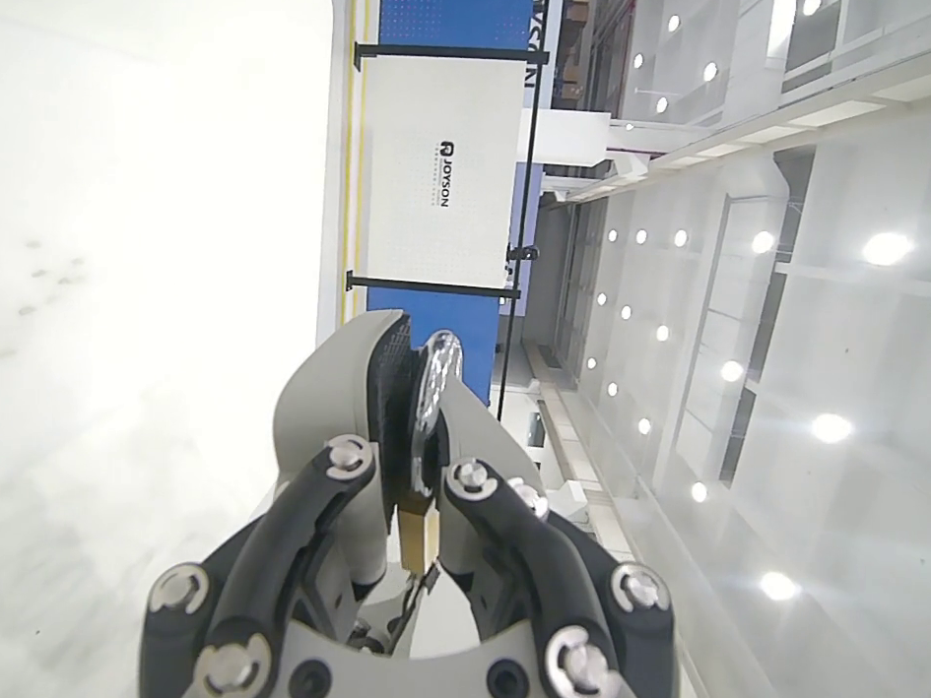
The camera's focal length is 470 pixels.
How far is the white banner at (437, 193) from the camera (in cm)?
310.7
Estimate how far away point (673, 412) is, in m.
5.323
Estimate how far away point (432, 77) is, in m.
3.084
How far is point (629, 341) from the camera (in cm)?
629.7
